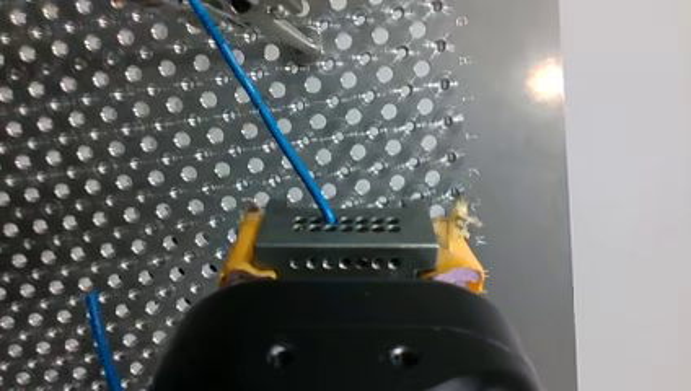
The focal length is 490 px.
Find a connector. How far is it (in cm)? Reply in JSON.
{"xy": [343, 232], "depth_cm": 11.6}
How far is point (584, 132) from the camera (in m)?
0.267
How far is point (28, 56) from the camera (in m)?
0.280
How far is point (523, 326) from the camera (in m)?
0.287
